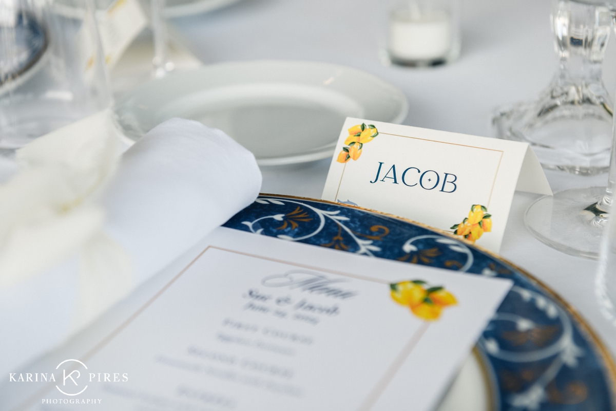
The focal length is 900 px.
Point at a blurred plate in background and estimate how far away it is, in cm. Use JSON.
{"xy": [267, 105], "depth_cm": 56.6}
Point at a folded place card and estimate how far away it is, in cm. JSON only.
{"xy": [433, 176], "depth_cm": 41.9}
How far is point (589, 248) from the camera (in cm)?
40.8
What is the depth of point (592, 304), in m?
0.378
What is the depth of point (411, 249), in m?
0.379
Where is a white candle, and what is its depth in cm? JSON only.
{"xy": [421, 33], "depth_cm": 64.2}
